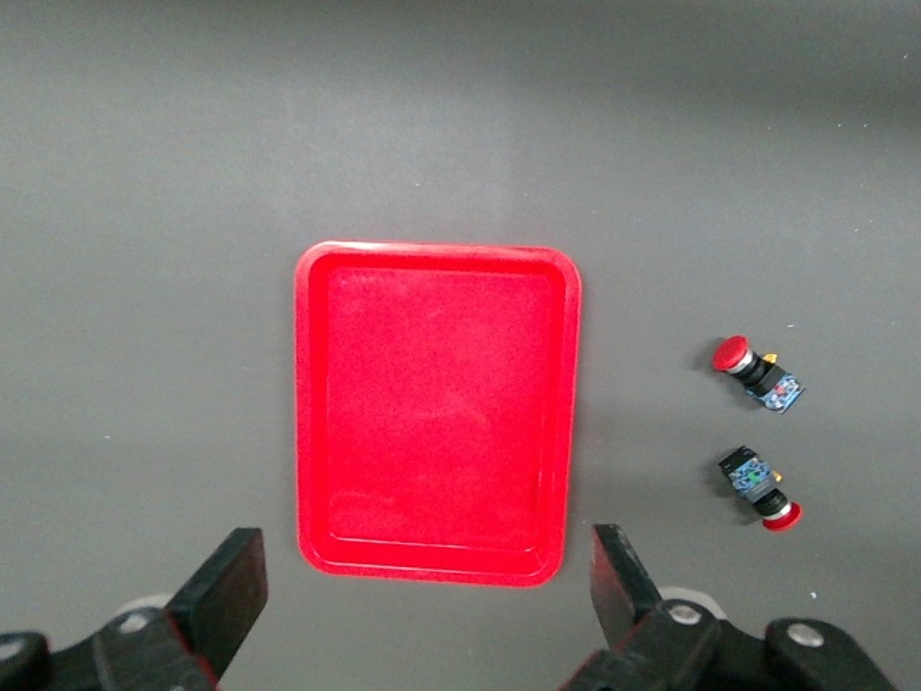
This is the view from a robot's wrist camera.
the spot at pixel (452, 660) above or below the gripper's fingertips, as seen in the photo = below
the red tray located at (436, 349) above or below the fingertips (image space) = above
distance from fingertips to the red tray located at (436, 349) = 39.2 centimetres
